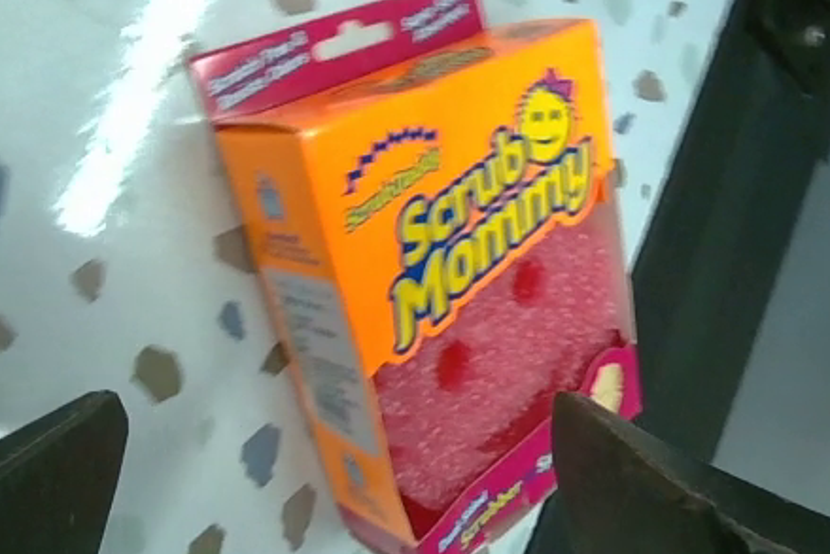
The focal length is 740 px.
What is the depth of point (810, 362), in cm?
41.9
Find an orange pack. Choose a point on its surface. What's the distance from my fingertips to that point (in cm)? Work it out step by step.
Where the fingertips would meet: at (334, 404), depth: about 14.8 cm
Orange pack: at (420, 161), depth: about 17.8 cm
Ahead = object depth - fingertip depth = 17.8 - 14.8 = 3.0 cm
Right of the fingertips: about 1.9 cm
Down from the fingertips: about -5.3 cm
Straight-line distance = sqrt(ahead^2 + right^2 + down^2) = sqrt(3.0^2 + 1.9^2 + (-5.3)^2) = 6.4 cm
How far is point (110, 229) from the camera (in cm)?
17.8
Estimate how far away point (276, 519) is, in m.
0.222
